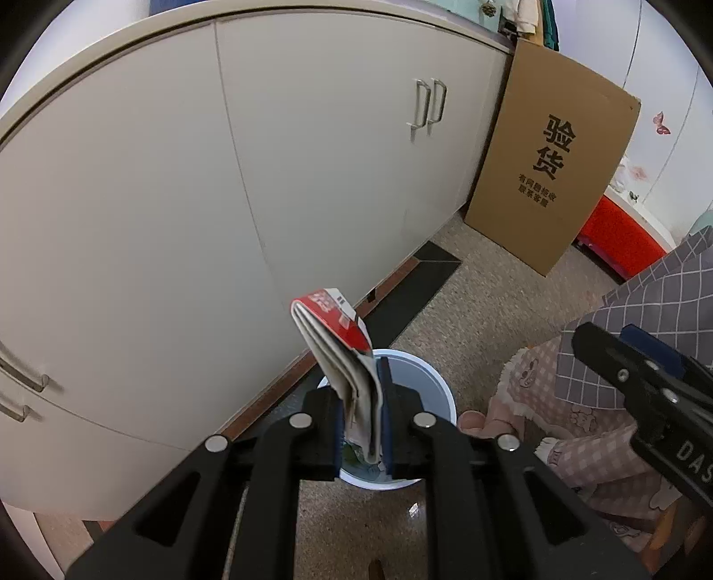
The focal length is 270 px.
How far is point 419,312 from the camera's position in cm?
83.1

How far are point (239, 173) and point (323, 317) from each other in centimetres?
24.2

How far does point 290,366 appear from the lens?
660 mm

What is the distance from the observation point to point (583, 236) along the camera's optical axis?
983 mm

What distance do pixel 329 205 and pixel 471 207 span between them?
817mm

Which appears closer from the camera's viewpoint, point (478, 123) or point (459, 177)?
point (478, 123)

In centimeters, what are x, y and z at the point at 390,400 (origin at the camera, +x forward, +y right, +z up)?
(8.7, 1.1, -3.5)

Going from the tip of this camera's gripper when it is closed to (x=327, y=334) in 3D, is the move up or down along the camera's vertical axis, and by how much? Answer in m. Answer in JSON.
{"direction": "up", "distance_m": 0.023}

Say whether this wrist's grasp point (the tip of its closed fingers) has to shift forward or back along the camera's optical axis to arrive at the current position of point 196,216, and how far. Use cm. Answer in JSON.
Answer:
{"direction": "forward", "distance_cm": 11.0}

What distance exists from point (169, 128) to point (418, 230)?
72.8 cm

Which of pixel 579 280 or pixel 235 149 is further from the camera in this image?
pixel 579 280

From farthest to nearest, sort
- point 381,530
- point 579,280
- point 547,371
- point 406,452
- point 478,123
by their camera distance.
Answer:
point 579,280 → point 478,123 → point 381,530 → point 547,371 → point 406,452

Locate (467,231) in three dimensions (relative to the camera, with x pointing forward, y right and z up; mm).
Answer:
(1054, 452, 274)

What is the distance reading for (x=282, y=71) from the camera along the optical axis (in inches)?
7.87

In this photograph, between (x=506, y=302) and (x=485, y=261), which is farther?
(x=485, y=261)

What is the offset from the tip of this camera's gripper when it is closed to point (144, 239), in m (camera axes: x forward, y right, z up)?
(0.071, -0.208, 0.091)

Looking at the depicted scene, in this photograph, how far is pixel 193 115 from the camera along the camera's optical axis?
168 mm

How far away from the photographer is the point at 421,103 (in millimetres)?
406

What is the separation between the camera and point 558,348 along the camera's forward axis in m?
0.377

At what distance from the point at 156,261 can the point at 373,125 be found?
1.148 feet

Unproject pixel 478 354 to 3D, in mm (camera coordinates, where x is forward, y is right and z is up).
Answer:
(752, 356, -167)

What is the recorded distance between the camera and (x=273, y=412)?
2.129 feet

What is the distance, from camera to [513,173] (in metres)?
0.789

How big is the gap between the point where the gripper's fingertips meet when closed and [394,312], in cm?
70.7

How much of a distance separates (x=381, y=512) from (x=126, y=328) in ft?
2.090

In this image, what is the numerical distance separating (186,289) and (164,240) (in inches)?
3.05

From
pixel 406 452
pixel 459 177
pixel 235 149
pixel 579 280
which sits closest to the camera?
pixel 406 452
